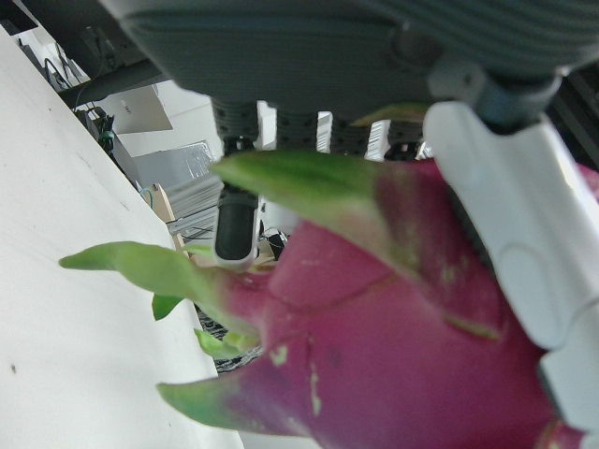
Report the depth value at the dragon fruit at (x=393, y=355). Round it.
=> 9 cm
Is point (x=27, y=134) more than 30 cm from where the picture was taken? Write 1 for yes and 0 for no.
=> 1
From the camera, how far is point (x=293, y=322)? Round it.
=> 11 cm
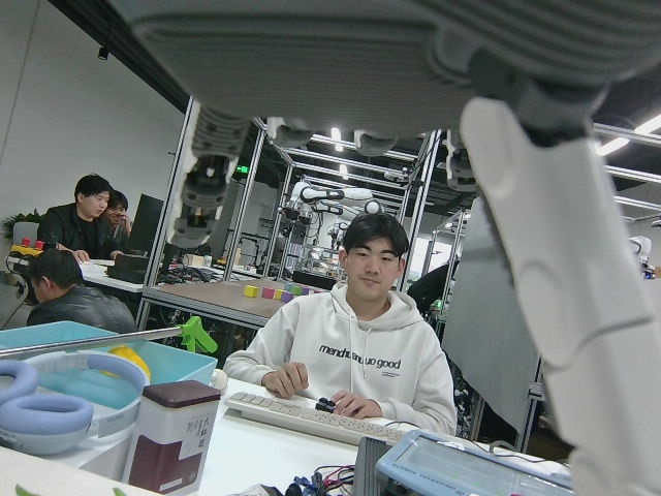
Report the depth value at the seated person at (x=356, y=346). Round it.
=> 130 cm
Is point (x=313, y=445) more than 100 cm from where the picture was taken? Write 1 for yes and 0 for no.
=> 0
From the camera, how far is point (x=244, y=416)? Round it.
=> 93 cm
